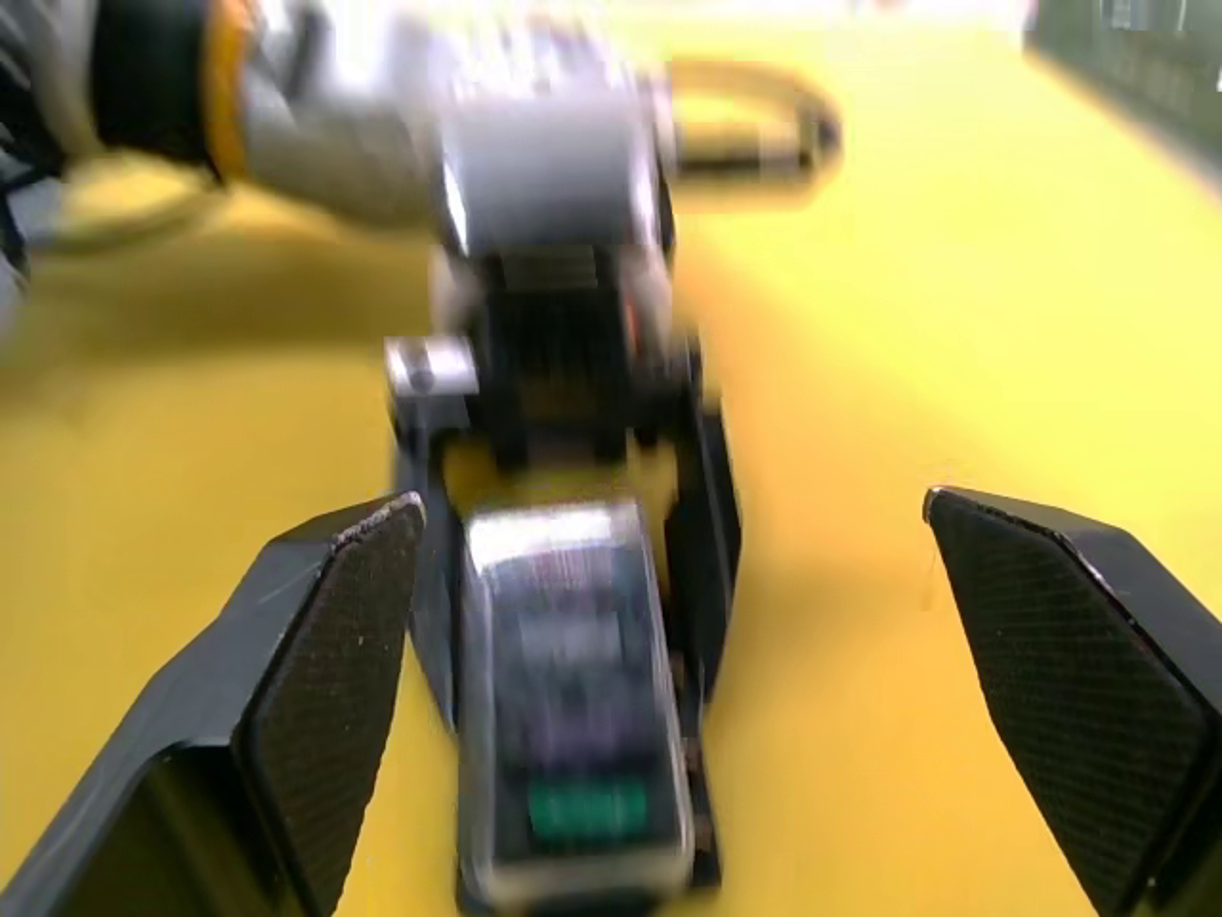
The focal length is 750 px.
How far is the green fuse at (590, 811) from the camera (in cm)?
12.9
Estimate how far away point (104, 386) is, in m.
0.216
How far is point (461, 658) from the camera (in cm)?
15.1
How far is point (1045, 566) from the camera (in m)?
0.077
